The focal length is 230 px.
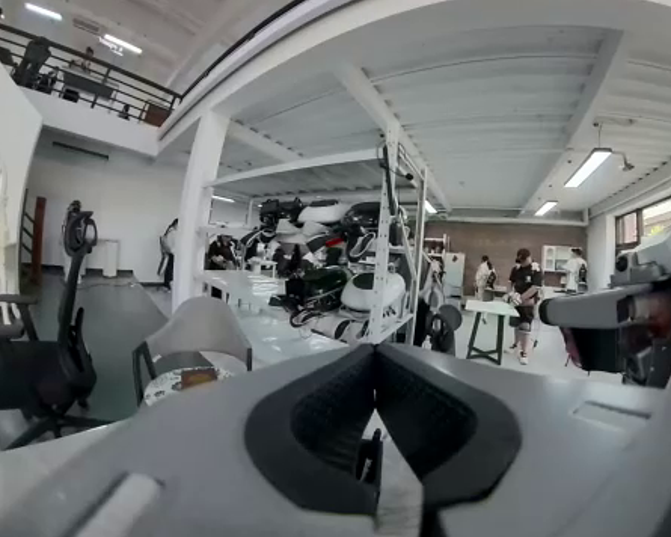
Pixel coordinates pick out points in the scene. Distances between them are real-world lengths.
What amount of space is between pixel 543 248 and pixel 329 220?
16.913 ft

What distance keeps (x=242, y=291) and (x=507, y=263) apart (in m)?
5.042

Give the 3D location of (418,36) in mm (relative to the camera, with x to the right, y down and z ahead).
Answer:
(434, -1344, 859)

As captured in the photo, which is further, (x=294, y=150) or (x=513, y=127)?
(x=294, y=150)

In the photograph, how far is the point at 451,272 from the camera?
451.4cm

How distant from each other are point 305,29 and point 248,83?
2.195 feet

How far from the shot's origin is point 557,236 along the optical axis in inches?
138.82

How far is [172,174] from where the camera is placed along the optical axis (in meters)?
4.358

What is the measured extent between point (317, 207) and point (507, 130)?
8.190 ft

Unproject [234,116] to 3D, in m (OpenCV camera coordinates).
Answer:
(-1.445, -1.987, 2.614)

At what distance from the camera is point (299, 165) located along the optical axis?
4.159 feet

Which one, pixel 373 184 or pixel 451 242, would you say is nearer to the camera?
pixel 373 184

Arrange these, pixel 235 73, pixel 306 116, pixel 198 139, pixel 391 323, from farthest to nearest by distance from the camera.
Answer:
1. pixel 306 116
2. pixel 198 139
3. pixel 235 73
4. pixel 391 323

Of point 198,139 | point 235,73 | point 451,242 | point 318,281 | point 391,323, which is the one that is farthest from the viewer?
point 451,242

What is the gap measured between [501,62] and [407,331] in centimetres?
220.1

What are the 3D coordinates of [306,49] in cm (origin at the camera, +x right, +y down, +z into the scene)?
(-25.4, -144.0, 111.9)

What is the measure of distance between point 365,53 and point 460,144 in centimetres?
207.7

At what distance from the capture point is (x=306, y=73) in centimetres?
136.0

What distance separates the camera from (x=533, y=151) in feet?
6.403

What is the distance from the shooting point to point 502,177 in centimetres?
315.7

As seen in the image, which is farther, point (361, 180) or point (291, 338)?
point (291, 338)

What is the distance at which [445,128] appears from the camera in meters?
2.212

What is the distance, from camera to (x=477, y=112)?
1.731 m
